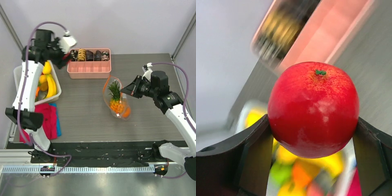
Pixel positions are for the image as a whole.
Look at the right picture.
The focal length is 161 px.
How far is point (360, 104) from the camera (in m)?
0.450
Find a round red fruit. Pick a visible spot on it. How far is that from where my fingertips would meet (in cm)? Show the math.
Where the fingertips would meet: pixel (313, 118), depth ≈ 14.9 cm
Round red fruit: pixel (312, 102), depth ≈ 10.4 cm
Forward = object depth − fingertip depth = 10.4 − 14.9 = -4.5 cm
Right of the fingertips ≈ 0.1 cm
Down from the fingertips ≈ -1.6 cm
Straight-line distance = √(forward² + right² + down²) = √((-4.5)² + 0.1² + (-1.6)²) = 4.8 cm
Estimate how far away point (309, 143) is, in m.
0.110
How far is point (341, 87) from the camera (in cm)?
11.5
